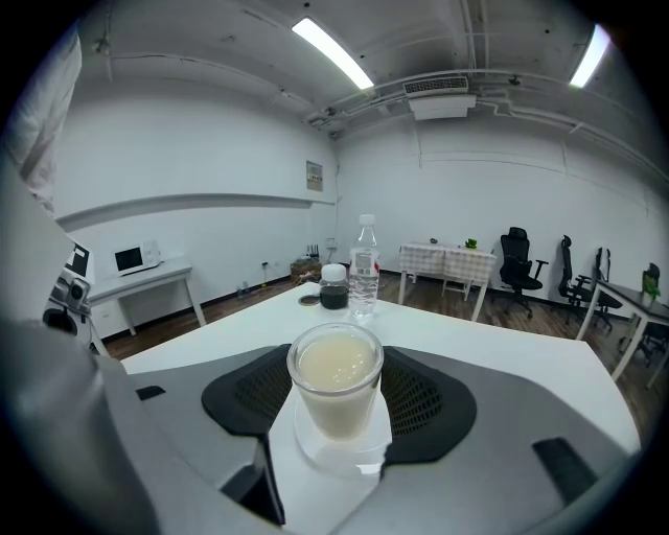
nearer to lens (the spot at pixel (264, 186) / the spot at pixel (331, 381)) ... The spot at pixel (331, 381)
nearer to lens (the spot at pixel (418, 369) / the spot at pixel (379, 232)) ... The spot at pixel (418, 369)
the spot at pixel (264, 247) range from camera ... 8 feet
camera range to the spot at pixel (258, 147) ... 6 feet
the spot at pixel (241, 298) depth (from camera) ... 7 feet
